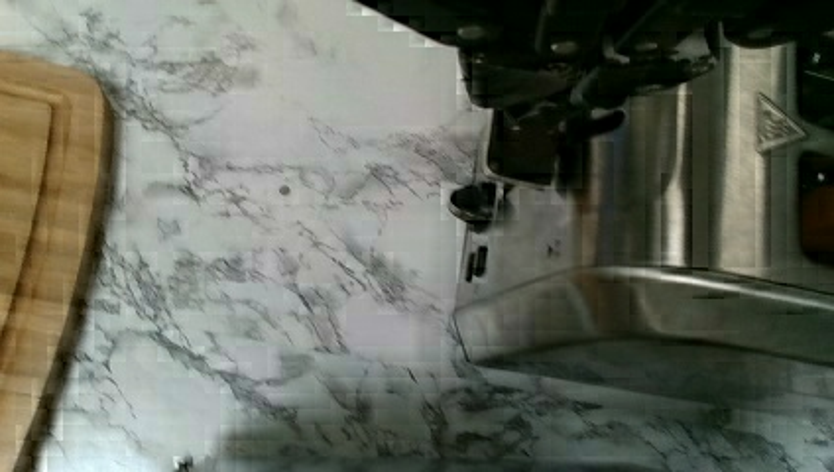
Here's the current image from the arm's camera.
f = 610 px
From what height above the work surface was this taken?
343 mm
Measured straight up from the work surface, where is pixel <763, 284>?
182 mm
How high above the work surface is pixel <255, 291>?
0 mm
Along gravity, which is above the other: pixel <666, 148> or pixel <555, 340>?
Pixel <666, 148>
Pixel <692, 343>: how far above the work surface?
171 mm
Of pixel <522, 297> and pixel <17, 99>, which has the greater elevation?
Pixel <522, 297>
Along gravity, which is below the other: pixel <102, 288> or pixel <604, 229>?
Pixel <102, 288>
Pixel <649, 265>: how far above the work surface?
172 mm
